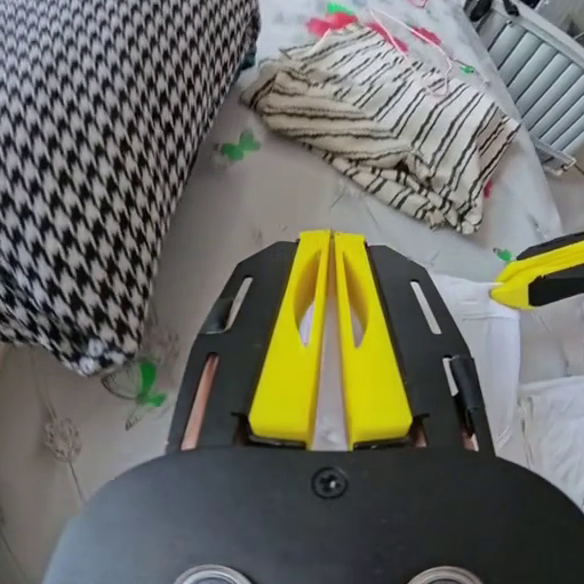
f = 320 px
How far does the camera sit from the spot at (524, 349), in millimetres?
around 272mm

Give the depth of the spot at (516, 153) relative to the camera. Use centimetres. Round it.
around 39cm

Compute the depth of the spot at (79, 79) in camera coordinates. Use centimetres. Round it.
around 13cm

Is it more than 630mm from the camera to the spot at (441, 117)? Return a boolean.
false

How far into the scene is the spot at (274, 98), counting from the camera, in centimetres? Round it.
around 31cm

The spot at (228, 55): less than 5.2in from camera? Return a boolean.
false

